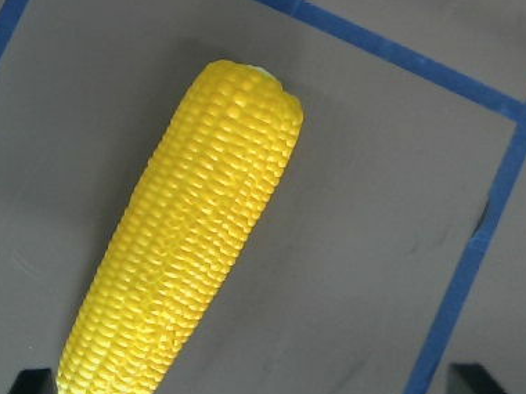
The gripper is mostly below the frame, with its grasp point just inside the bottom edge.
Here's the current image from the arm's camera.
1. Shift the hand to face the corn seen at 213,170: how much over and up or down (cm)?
Left by 0.5 centimetres, up by 4.1 centimetres.
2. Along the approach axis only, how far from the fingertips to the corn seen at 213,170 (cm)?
9.2 centimetres.
